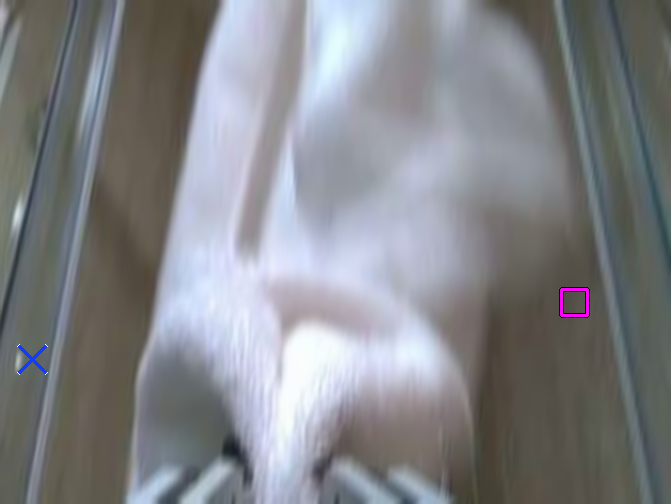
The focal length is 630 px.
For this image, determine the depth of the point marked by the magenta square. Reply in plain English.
The depth is 1089 mm.

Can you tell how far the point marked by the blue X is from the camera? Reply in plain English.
566 mm, roughly.

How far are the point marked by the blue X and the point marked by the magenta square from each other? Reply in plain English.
Just about 851 mm.

